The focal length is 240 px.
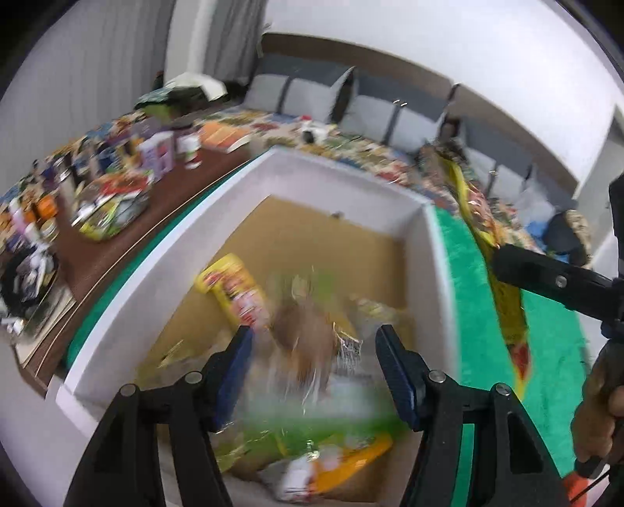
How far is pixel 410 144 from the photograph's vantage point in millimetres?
1112

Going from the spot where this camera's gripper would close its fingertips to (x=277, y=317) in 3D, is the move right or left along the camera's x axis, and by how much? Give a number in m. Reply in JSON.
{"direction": "left", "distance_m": 0.040}

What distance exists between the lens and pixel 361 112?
1.11m

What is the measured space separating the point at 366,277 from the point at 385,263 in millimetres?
56

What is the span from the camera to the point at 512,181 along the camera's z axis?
1.03m

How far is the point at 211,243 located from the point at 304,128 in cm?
86.4

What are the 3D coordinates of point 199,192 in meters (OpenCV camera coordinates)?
(-0.337, -0.224, 0.624)

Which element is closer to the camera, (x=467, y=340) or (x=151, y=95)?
(x=467, y=340)

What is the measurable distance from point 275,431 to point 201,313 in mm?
171

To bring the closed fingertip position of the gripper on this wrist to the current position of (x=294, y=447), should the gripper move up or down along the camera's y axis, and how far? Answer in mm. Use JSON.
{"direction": "down", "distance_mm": 130}

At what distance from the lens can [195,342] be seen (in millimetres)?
252

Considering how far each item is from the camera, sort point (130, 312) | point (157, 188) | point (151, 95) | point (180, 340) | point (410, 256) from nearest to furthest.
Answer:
point (130, 312) → point (180, 340) → point (410, 256) → point (157, 188) → point (151, 95)

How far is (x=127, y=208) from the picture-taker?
16.15 inches

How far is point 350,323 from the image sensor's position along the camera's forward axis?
27.9 centimetres

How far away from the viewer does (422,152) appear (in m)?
1.03

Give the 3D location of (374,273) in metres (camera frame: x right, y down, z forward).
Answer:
(0.099, 0.009, 0.386)

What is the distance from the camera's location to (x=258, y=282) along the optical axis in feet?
1.06

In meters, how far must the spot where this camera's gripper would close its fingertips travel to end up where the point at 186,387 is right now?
0.08

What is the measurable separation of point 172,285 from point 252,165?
0.23 metres

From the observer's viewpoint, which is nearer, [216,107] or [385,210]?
[385,210]

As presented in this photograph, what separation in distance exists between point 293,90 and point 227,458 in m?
1.52

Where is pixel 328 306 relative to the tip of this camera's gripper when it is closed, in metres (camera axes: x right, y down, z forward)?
(0.018, 0.013, 0.164)

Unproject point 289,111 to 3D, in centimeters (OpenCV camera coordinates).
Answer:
(-14.6, -89.7, 116.2)

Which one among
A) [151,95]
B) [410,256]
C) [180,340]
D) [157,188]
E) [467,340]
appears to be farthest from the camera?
[151,95]

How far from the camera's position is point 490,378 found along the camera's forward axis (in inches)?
11.38

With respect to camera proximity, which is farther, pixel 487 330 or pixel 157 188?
pixel 157 188

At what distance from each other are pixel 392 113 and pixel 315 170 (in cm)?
101.6
